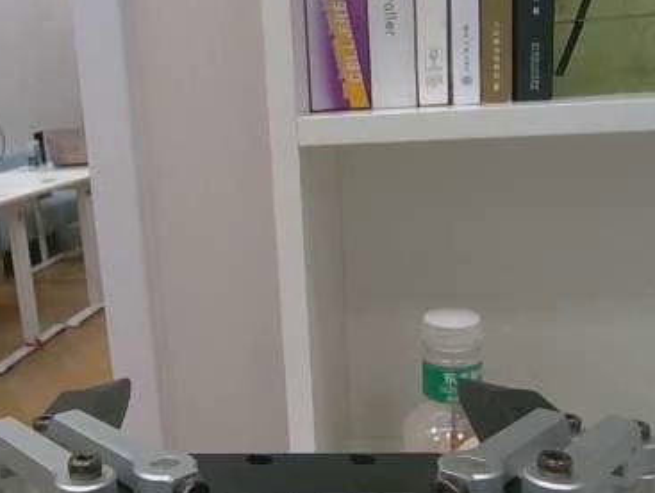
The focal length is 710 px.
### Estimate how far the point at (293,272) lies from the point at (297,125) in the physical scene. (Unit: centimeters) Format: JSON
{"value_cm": 9.4}

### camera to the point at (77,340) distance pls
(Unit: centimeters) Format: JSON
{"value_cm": 317.7}

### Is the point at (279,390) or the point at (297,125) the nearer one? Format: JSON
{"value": "point at (297,125)"}

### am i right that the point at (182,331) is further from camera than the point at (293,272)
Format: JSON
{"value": true}

